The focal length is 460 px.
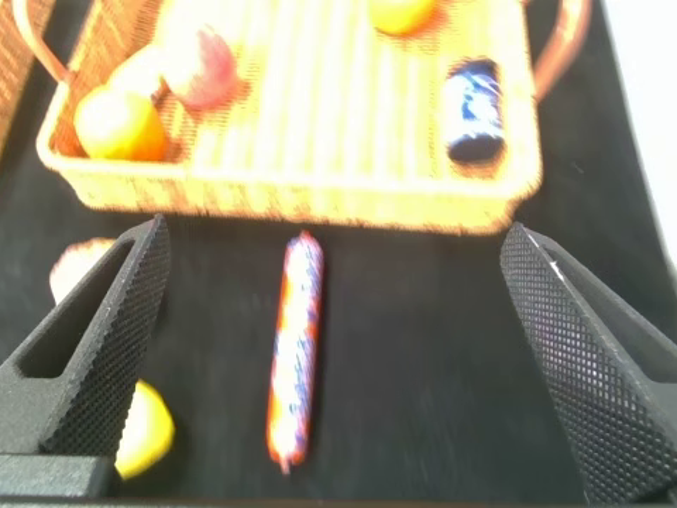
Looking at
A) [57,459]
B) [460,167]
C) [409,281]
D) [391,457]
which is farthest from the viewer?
[460,167]

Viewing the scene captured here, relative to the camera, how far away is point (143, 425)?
29.7cm

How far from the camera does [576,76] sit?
47.4 cm

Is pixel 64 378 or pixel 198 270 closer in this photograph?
pixel 64 378

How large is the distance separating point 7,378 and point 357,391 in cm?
29.7

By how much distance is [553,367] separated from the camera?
104 mm

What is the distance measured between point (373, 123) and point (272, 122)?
0.098m

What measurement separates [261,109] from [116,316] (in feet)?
1.316

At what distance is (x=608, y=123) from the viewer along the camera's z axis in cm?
45.0

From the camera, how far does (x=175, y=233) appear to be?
15.74 inches

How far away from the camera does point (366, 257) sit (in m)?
0.392

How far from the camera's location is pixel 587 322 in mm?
92

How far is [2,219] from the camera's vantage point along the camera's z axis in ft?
1.332

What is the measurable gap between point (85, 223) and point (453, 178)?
13.34 inches

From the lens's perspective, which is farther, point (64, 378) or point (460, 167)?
point (460, 167)

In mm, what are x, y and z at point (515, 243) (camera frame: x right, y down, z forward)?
(45, -3, 122)

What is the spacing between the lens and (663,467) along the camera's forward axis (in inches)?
2.83

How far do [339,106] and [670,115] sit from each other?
0.301m

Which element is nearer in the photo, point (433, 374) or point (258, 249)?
point (433, 374)

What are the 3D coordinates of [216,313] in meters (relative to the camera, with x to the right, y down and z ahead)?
(-0.101, 0.049, 0.371)

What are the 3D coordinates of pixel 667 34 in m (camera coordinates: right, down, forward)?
(0.308, -0.206, 0.456)

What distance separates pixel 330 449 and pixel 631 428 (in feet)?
0.925

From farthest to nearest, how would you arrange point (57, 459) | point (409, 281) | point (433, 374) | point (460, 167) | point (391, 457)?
1. point (460, 167)
2. point (409, 281)
3. point (433, 374)
4. point (391, 457)
5. point (57, 459)
